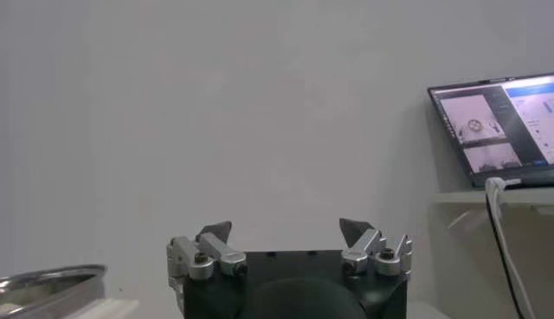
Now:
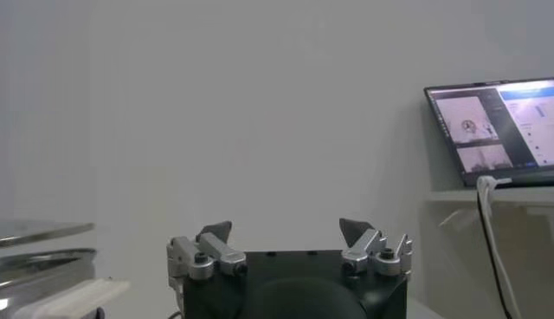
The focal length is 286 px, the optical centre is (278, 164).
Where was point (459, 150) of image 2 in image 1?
[466, 150]
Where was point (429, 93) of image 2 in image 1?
[433, 93]
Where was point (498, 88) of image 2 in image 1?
[503, 86]
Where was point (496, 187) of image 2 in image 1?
[505, 188]
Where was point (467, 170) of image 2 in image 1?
[475, 170]
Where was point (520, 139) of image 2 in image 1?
[528, 137]
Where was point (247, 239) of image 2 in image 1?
[254, 246]
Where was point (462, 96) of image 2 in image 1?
[467, 95]
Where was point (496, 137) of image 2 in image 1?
[503, 135]
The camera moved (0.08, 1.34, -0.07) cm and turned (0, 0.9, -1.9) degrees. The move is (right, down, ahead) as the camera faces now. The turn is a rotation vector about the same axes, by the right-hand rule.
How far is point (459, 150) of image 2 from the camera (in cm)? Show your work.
In image 1: (466, 150)
Lens distortion: small
Corrected for the turn = (466, 150) rotated by (0, -0.9, 1.9) degrees = (460, 156)
Disparity in y = 156 - 150 = 6 px, too small to triangulate
Depth ≈ 59.5 cm
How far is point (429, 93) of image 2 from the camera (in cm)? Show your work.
In image 1: (433, 93)
Lens distortion: small
Corrected for the turn = (433, 93) rotated by (0, -0.9, 1.9) degrees = (429, 99)
Disparity in y = 99 - 93 = 6 px, too small to triangulate
Depth ≈ 64.7 cm
